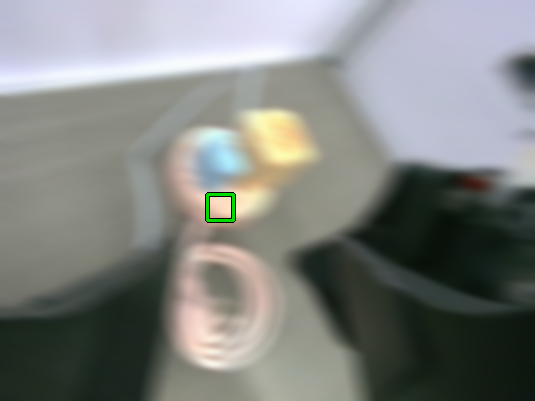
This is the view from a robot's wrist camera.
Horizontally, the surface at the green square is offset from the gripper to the left.
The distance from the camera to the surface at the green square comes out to 30.3 centimeters.
